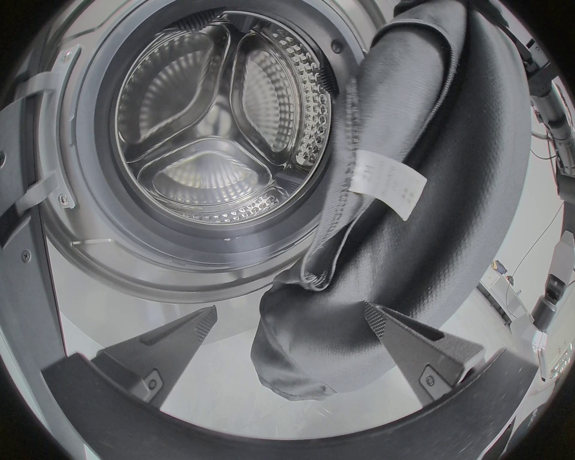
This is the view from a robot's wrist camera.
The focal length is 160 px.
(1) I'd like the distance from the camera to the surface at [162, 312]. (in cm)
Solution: 17.3 cm
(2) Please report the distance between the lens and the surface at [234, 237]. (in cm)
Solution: 24.6 cm
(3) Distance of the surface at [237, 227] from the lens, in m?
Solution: 0.258 m
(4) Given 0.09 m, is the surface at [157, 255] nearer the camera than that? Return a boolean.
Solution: false
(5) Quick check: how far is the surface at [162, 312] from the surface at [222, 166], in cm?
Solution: 37.3 cm
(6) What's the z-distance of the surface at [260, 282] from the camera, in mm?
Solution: 262 mm
